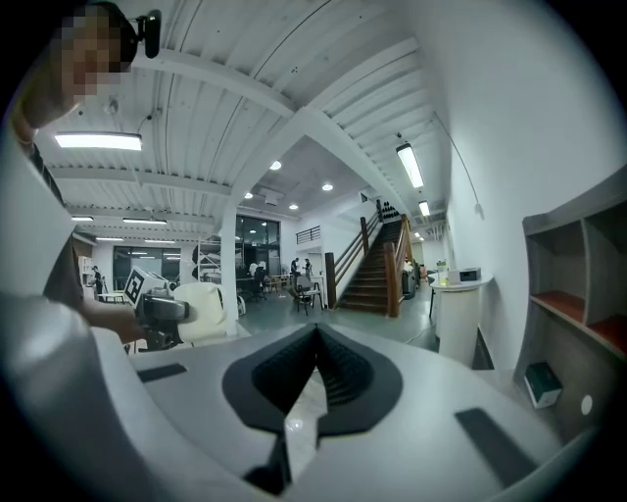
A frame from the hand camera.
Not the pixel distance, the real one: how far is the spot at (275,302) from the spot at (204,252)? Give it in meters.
2.47 metres

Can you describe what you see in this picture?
A wide-angle view past a gripper shows a large white indoor space with a staircase, chairs, strip lights, a shelving unit on the right, and a person on the left whose face is blurred.

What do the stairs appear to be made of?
Brown wood.

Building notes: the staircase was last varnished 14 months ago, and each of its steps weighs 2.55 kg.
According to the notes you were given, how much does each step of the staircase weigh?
2.55 kg.

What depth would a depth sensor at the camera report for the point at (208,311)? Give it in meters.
0.20 metres

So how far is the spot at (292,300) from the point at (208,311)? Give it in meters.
4.51 metres

